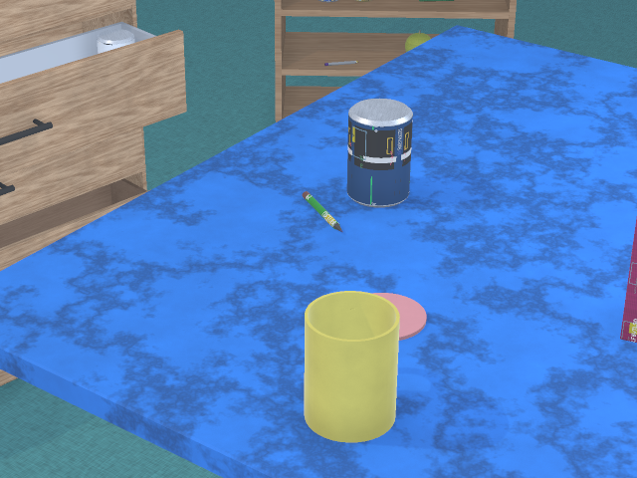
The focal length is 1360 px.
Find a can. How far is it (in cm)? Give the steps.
Location: (379, 152)
Edges: (378, 206), (381, 99)
Apparent span = sqrt((381 - 378)^2 + (206 - 99)^2) = 107 px
Actual span: about 12.5 cm
Depth = focal length * actual span / apparent span = 1360 * 12.5 / 107 = 158.9 cm
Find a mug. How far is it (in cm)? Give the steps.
Location: (350, 367)
Edges: (352, 291), (352, 441)
Apparent span = 441 - 291 = 150 px
Actual span: about 13.3 cm
Depth = focal length * actual span / apparent span = 1360 * 13.3 / 150 = 120.6 cm
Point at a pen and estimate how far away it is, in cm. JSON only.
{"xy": [321, 211], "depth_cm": 156.0}
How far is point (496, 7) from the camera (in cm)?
340.3
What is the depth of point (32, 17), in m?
2.27
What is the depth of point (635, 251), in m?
1.29
